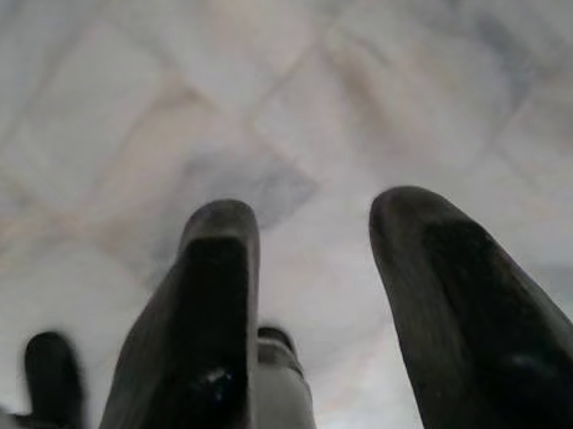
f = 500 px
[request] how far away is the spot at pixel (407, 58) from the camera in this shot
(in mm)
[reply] 704 mm
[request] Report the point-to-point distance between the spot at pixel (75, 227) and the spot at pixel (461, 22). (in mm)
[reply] 606 mm
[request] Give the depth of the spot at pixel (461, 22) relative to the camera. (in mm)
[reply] 722 mm
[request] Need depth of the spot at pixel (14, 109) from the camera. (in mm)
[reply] 659 mm
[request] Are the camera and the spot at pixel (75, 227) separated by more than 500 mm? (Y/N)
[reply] Y
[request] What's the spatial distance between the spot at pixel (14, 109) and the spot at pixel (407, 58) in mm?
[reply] 547 mm
